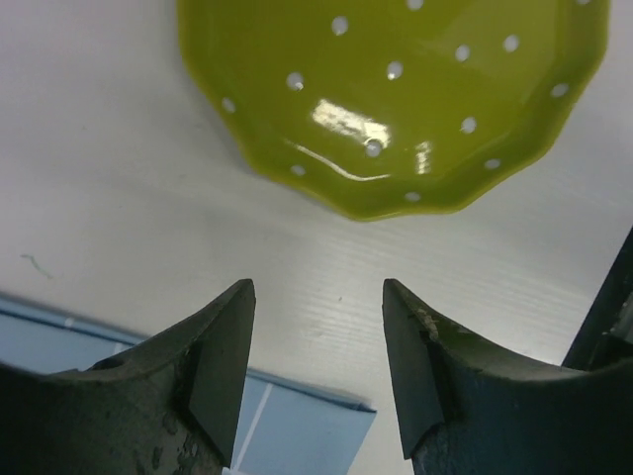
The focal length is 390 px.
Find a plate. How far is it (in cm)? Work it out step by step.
Position in the image: (383, 108)
Endpoints: (217, 109), (571, 109)
Size in the image = 571 - 217 = 354 px
Actual size: about 16.5 cm
Depth = focal length * actual size / size in the image = 390 * 16.5 / 354 = 18.2 cm
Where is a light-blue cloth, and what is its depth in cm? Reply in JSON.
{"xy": [298, 429], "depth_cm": 22.4}
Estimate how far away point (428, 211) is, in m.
0.181
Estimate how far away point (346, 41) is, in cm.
17.3
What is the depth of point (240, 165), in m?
0.187
